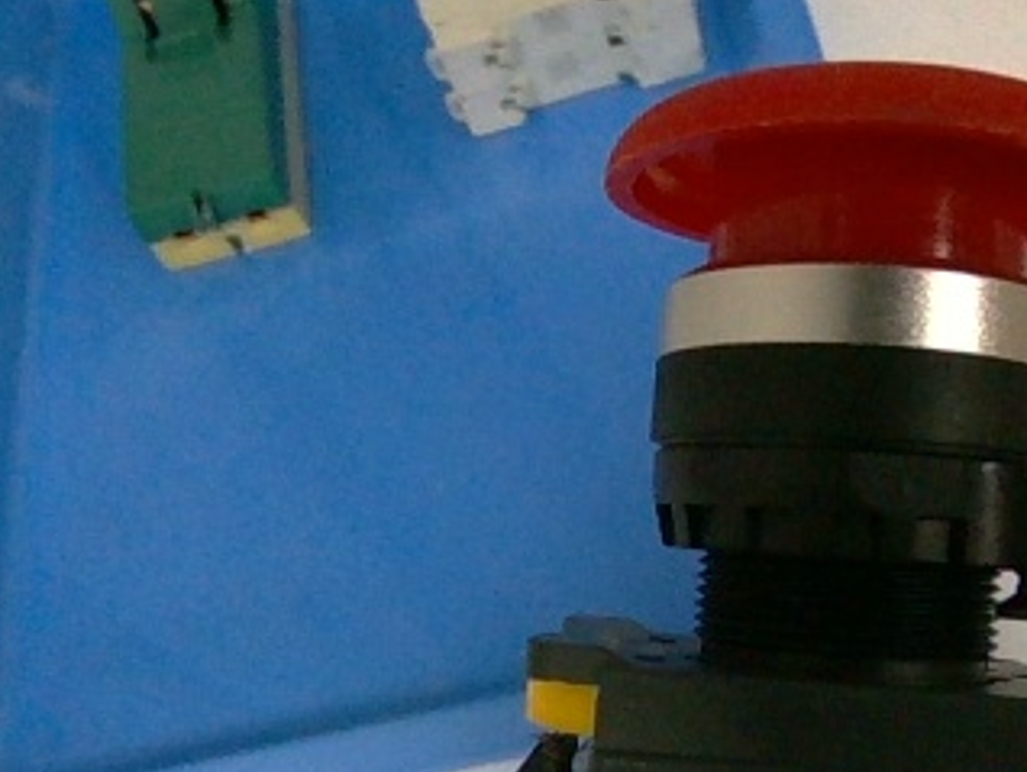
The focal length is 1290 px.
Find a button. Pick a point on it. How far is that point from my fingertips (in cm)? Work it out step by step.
Where the fingertips would meet: pixel (786, 743), depth ≈ 10.2 cm
Button: pixel (876, 198), depth ≈ 7.9 cm
Ahead = object depth - fingertip depth = 7.9 - 10.2 = -2.3 cm
Right of the fingertips ≈ 0.4 cm
Down from the fingertips ≈ -3.8 cm
Straight-line distance = √(ahead² + right² + down²) = √((-2.3)² + 0.4² + (-3.8)²) = 4.5 cm
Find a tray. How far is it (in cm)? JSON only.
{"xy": [66, 650], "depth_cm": 33.0}
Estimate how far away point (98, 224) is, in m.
0.396
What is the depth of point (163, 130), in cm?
37.1
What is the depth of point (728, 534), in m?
0.079
